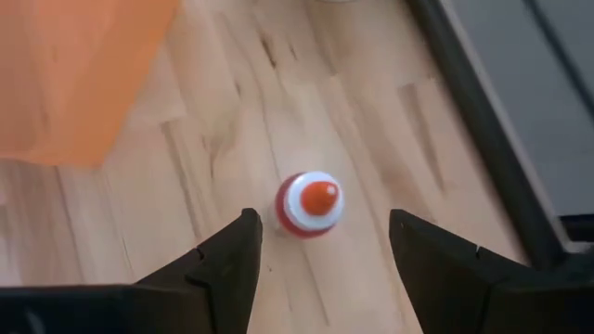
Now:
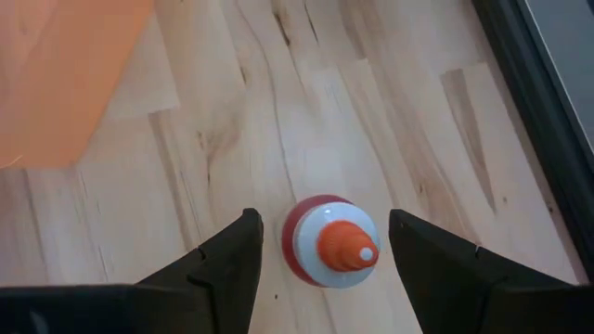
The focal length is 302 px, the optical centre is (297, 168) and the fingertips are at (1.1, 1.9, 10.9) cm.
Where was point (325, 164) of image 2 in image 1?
[307, 160]
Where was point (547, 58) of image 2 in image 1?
[481, 73]
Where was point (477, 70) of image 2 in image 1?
[426, 85]
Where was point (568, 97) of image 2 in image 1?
[500, 102]
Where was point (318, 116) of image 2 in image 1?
[300, 122]
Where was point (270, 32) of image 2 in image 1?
[259, 56]
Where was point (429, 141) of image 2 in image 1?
[390, 141]
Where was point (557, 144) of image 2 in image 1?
[491, 140]
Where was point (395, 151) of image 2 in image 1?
[363, 149]
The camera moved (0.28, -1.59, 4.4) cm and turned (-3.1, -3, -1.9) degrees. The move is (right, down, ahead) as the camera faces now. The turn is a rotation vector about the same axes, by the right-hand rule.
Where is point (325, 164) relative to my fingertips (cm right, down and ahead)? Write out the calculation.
Same point in image 1: (307, 160)
Lens distortion: small
With the camera's turn undone = (307, 160) rotated by (3.1, 3, 1.9) degrees = (323, 144)
Shift in y = 144 - 164 = -20 px
Pixels from centre = 144 - 168 = -24 px
Depth = (focal length × move down - pixels from centre × move ahead) / shift = (302 × (-1.59) - (-24) × 4.4) / (-20) = (-480.18 - (-105.6)) / (-20) = -374.58 / (-20) = 18.7 cm
Right of the camera = (x - centre x) × depth / focal length = (325 - 297) × 18.7 / 302 = 1.7 cm
Down from the camera = (y - centre y) × depth / focal length = (164 - 168) × 18.7 / 302 = -0.2 cm
Offset = (right, down, depth) - fingertips = (1.7, -0.2, 18.7) - (1.1, 1.9, 10.9) = (0.6, -2.1, 7.8) cm
Between the fingers? no
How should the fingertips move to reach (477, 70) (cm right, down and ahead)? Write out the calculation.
Same point in image 1: (426, 85)
Lens distortion: small
With the camera's turn undone = (426, 85) rotated by (3.1, 3, 1.9) degrees = (451, 70)
Shift in x = 451 - 477 = -26 px
Pixels from centre = 451 - 297 = 154 px
Depth = (focal length × move right - pixels from centre × move ahead) / shift = (302 × 0.28 - 154 × 4.4) / (-26) = (84.56 - 677.6) / (-26) = -593.04 / (-26) = 22.8 cm
Right of the camera = (x - centre x) × depth / focal length = (477 - 297) × 22.8 / 302 = 13.6 cm
Down from the camera = (y - centre y) × depth / focal length = (70 - 168) × 22.8 / 302 = -7.4 cm
Offset = (right, down, depth) - fingertips = (13.6, -7.4, 22.8) - (1.1, 1.9, 10.9) = (12.5, -9.3, 11.9) cm
Between the fingers? no
